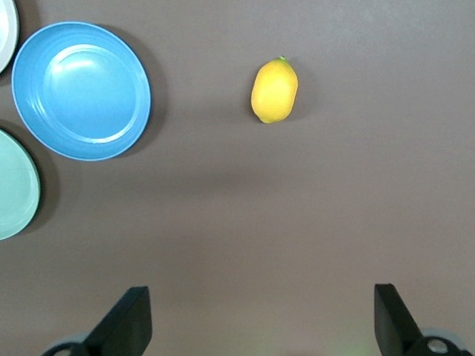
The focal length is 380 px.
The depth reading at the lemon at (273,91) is 50.0 centimeters.
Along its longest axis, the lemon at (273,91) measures 9.4 centimeters.
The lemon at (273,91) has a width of 5.7 centimeters.
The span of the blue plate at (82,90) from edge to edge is 19.6 centimeters.
